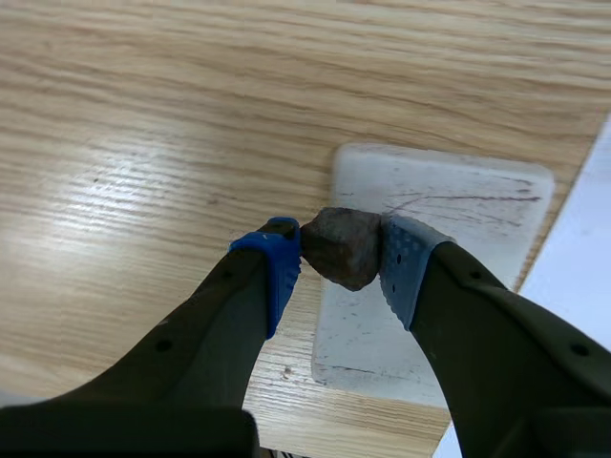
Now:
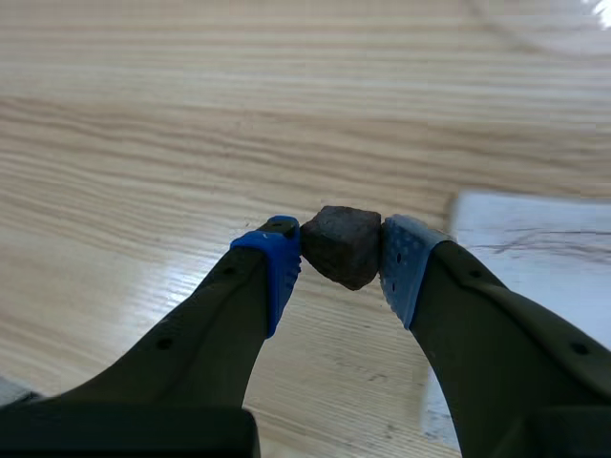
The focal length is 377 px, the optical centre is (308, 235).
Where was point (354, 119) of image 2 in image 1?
[200, 44]
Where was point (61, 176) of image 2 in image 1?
out of view
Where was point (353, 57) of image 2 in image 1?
out of view
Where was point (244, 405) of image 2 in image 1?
hidden
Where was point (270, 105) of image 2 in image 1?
[81, 17]
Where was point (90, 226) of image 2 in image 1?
out of view
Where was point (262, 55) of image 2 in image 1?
out of view
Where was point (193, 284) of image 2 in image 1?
[44, 248]
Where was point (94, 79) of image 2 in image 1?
out of view
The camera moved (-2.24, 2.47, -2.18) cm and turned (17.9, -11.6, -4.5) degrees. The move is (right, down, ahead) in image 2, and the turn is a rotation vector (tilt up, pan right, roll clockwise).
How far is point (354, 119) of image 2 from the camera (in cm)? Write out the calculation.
Match in image 1: (200, 44)
Lens distortion: small
Corrected for the turn = (200, 44) rotated by (-17.9, 11.6, 4.5) degrees = (295, 175)
Disparity in x = 295 - 354 = -59 px
Pixels from centre = 295 - 308 = -13 px
Depth = (focal length * move right - pixels from centre * move ahead) / disparity = (377 * (-2.24) - (-13) * (-2.18)) / (-59) = (-844.48 - 28.34) / (-59) = -872.82 / (-59) = 14.8 cm
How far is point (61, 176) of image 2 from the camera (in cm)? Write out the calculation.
Match in image 1: out of view, so can't triangulate
Depth ≈ 21.4 cm
